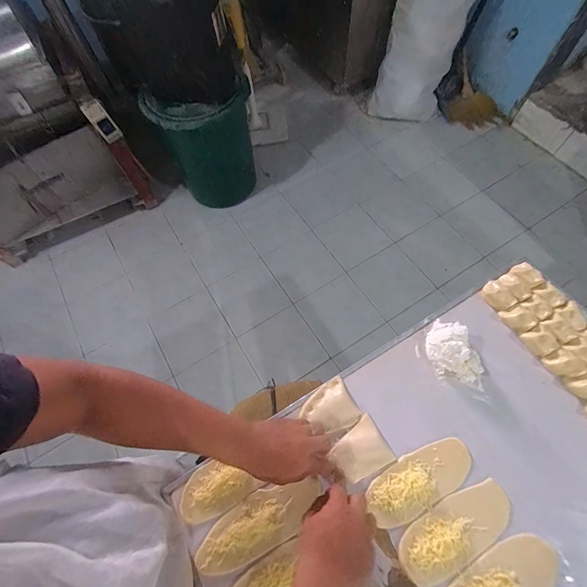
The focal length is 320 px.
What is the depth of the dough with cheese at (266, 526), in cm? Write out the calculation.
Edges: (195, 565), (320, 483)
Physical size ~ 22.0 cm
Apparent size = sqrt((320 - 195)**2 + (565 - 483)**2) = 149 px
Depth = focal length * physical size / apparent size = 320 * 22.0 / 149 = 47.2 cm
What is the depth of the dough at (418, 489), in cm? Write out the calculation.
Edges: (372, 514), (466, 446)
Physical size ~ 17.6 cm
Apparent size = sqrt((466 - 372)**2 + (514 - 446)**2) = 116 px
Depth = focal length * physical size / apparent size = 320 * 17.6 / 116 = 48.6 cm
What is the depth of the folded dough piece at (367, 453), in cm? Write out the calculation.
Edges: (338, 467), (382, 435)
Physical size ~ 8.5 cm
Apparent size = sqrt((382 - 338)**2 + (467 - 435)**2) = 54 px
Depth = focal length * physical size / apparent size = 320 * 8.5 / 54 = 50.4 cm
